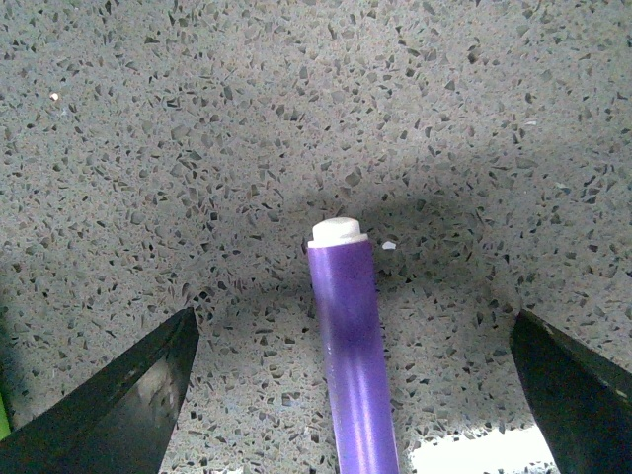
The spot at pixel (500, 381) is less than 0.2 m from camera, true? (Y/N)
Y

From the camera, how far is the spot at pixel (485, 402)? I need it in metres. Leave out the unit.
0.105

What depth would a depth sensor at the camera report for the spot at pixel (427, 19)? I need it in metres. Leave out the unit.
0.103

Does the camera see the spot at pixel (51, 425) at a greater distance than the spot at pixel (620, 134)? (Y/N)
N

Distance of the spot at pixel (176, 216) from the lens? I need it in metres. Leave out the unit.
0.108

